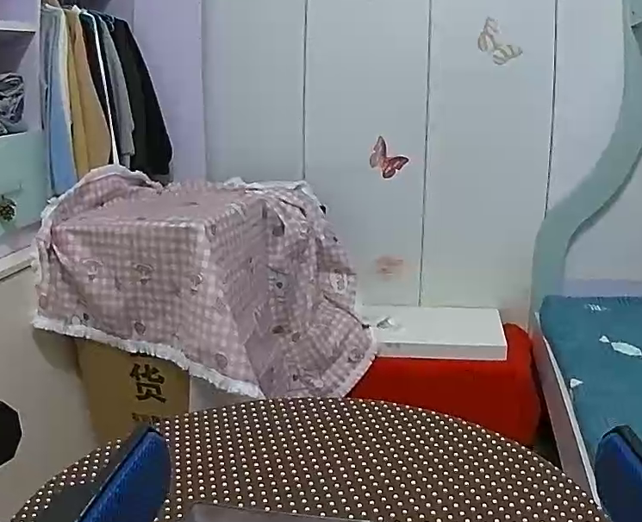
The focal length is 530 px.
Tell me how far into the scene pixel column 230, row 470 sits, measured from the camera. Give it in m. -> 0.513 m.
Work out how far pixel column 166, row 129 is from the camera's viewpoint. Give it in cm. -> 171.5 cm.
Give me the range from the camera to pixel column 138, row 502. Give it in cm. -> 9.8 cm.
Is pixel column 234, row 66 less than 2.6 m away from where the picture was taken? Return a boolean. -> True
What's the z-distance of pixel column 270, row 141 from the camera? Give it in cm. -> 174.2 cm.
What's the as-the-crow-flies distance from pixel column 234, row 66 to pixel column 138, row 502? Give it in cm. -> 176.3 cm.
